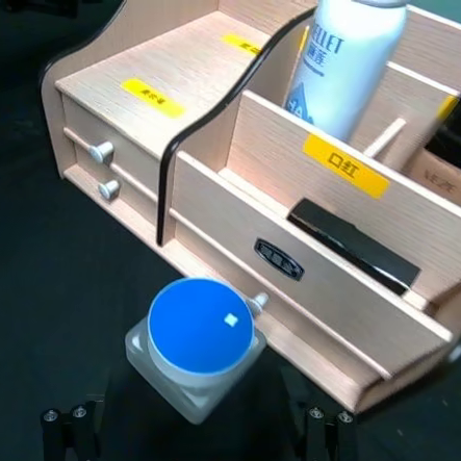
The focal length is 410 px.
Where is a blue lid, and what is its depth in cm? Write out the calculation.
Position in the image: (200, 322)
Endpoints: (148, 326), (253, 326)
Apparent span = 253 - 148 = 105 px
True span ≈ 5.2 cm
Depth = focal length · true span / apparent span = 410 · 5.2 / 105 = 20.3 cm
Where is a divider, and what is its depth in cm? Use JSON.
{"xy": [410, 219], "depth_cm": 21.1}
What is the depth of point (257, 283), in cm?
24.9
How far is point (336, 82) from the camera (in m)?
0.212
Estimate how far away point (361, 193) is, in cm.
22.3
